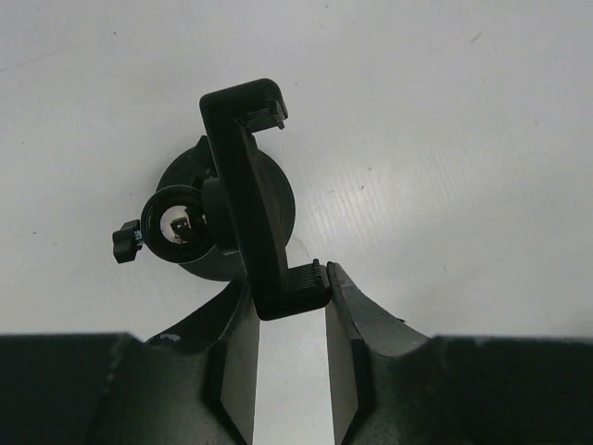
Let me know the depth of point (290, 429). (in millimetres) 311 mm.
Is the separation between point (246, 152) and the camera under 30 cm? Yes.
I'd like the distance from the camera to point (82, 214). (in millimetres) 291 mm.
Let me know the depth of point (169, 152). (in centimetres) 29 cm.
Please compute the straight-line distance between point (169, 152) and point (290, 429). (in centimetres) 25 cm.
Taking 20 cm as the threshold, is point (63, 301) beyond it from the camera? Yes.
